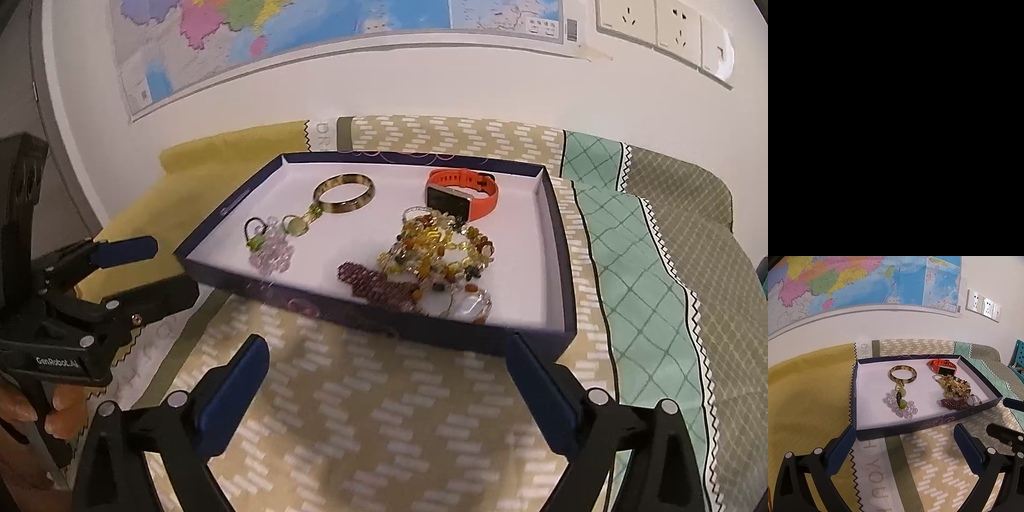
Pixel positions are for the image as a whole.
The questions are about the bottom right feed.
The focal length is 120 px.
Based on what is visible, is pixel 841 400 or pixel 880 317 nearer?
pixel 841 400

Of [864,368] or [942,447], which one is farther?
[864,368]

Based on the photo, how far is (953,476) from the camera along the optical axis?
0.111m

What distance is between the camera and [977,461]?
0.180 feet

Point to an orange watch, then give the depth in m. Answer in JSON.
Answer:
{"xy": [943, 367], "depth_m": 0.269}

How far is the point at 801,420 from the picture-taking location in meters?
0.169

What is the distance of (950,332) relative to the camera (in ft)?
1.256

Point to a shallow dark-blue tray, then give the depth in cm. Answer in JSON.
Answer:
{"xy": [978, 376], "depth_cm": 26.1}

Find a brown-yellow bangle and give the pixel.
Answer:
(902,374)

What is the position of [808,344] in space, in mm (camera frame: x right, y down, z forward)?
(-277, -129, 293)

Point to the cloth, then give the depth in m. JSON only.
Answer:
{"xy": [933, 463], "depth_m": 0.130}

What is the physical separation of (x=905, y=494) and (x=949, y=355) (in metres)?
0.340

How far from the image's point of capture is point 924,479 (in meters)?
0.112

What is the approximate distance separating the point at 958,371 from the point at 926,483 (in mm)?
288

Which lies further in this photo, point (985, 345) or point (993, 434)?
point (985, 345)

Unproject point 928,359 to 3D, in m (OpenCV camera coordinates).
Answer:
(0.088, -0.067, 0.314)

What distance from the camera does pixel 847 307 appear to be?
0.878ft

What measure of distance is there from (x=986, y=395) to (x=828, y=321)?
46.5cm

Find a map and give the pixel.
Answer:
(864, 280)

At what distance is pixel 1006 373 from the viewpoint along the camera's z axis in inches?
12.45

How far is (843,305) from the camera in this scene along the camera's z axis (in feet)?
0.859

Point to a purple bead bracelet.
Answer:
(953, 404)

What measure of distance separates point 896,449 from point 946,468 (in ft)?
0.245
